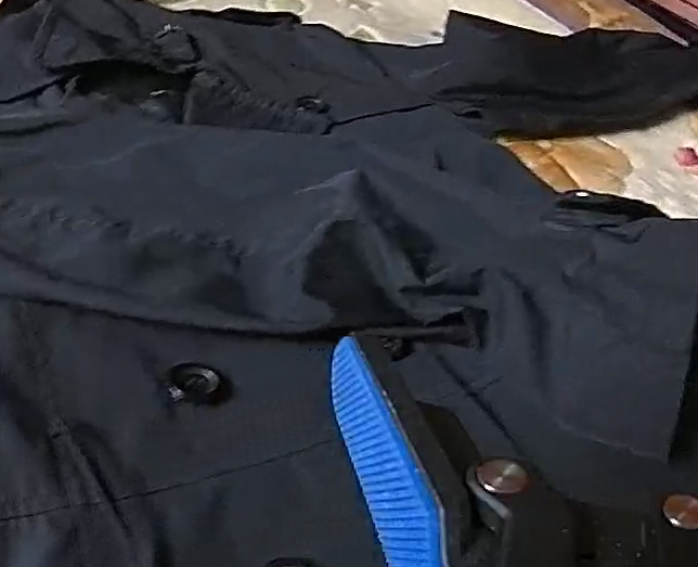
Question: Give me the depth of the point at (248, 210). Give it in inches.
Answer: 14.6 in

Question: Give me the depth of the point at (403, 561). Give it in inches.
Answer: 3.4 in

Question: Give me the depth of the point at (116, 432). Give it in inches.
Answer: 9.7 in

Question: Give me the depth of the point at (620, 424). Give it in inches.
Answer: 11.8 in

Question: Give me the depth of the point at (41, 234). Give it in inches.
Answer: 12.4 in

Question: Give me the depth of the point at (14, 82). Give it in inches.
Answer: 16.5 in

